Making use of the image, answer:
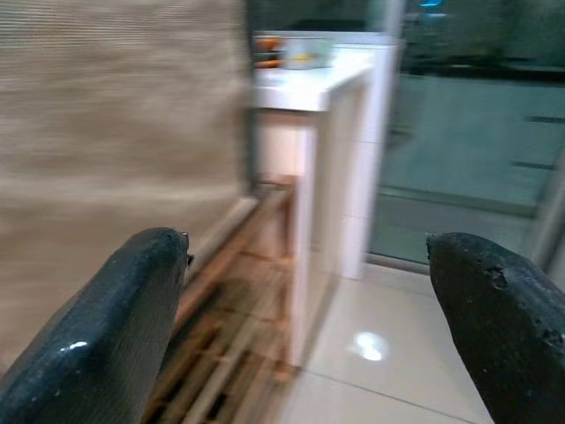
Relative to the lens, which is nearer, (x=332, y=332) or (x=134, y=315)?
(x=134, y=315)

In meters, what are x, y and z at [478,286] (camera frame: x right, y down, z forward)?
(0.042, 0.017, 0.077)

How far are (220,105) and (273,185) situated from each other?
0.236 meters

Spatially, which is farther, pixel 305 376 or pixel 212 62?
pixel 305 376

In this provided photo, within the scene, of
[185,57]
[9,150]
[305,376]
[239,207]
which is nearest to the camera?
[9,150]

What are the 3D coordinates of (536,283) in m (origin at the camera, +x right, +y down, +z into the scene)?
(0.047, 0.014, 0.066)

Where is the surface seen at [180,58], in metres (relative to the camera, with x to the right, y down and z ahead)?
(-0.097, -0.139, 0.336)

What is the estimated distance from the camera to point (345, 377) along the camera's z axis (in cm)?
94.8

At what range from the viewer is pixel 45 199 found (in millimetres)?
238

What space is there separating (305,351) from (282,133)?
66.6 centimetres

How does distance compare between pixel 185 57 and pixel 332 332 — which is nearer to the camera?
pixel 185 57

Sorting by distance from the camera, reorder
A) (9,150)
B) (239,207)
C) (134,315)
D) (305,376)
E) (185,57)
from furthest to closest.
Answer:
(305,376), (239,207), (185,57), (9,150), (134,315)

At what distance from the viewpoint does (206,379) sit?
528 millimetres

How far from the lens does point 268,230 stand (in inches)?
27.31

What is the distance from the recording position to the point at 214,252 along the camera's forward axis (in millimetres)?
450

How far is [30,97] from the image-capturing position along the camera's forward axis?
22.1 centimetres

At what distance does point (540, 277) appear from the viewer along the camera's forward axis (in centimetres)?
6.8

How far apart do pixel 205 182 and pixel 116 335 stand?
0.360 meters

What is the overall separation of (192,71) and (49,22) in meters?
0.147

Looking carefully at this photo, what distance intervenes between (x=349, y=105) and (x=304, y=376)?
2.331 feet

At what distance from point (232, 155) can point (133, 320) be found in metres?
0.417

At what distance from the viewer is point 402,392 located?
2.977ft

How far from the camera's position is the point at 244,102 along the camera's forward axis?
0.487 meters
